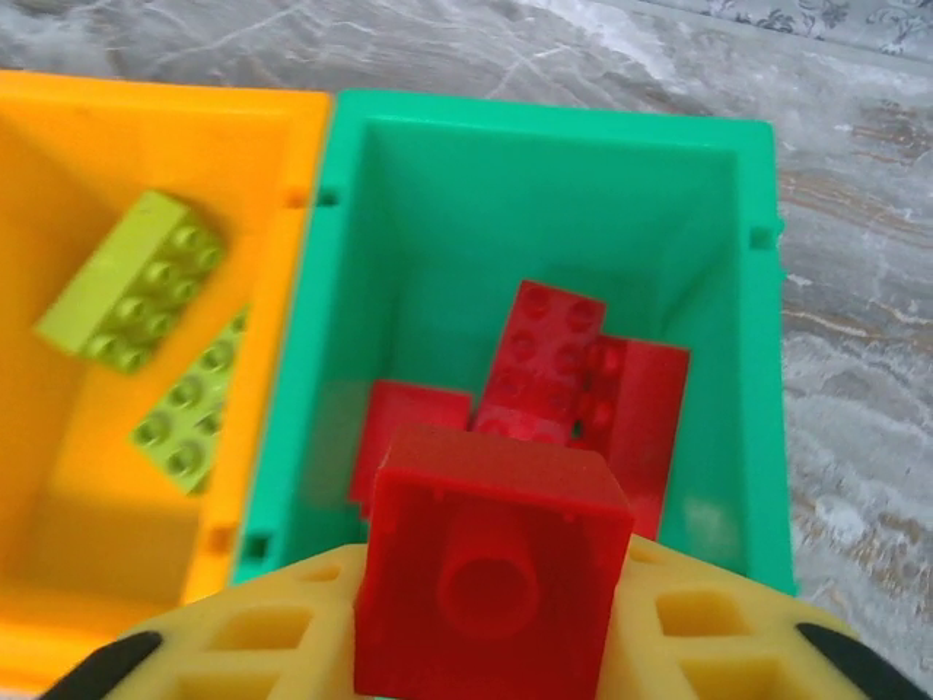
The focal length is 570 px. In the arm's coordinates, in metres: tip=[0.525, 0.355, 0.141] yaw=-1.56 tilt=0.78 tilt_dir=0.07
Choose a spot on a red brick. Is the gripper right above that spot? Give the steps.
Red brick: at (493, 547)
Going straight down, the gripper lands at: (474, 566)
Error right in the picture ≈ 0.004 m
Error up in the picture ≈ 0.003 m
Picture right, in the arm's axes = (cos(yaw), sin(yaw)) = (cos(-1.56), sin(-1.56)) = (0.011, -1.000)
Picture up, in the arm's axes = (-sin(yaw), cos(yaw)) = (1.000, 0.011)
Move = error right × picture right + error up × picture up = 0.004 × (0.011, -1.000) + 0.003 × (1.000, 0.011) = (0.003, -0.004) m
Goal = tip + move = (0.525, 0.355) + (0.003, -0.004) = (0.528, 0.351) m
Distance to move = √(0.003² + (-0.004)²) = 0.005 m
Lined up (within 0.02 m)? 0.005 < 0.02, so yes
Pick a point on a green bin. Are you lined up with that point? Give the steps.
Green bin: at (554, 117)
Going straight down, the gripper lands at: (474, 566)
Error right in the picture ≈ 0.022 m
Error up in the picture ≈ 0.112 m
Picture right, in the arm's axes = (cos(yaw), sin(yaw)) = (cos(-1.56), sin(-1.56)) = (0.011, -1.000)
Picture up, in the arm's axes = (-sin(yaw), cos(yaw)) = (1.000, 0.011)
Move = error right × picture right + error up × picture up = 0.022 × (0.011, -1.000) + 0.112 × (1.000, 0.011) = (0.112, -0.021) m
Goal = tip + move = (0.525, 0.355) + (0.112, -0.021) = (0.637, 0.334) m
Distance to move = √(0.112² + (-0.021)²) = 0.114 m
Lined up (within 0.02 m)? 0.114 ≥ 0.02, so no
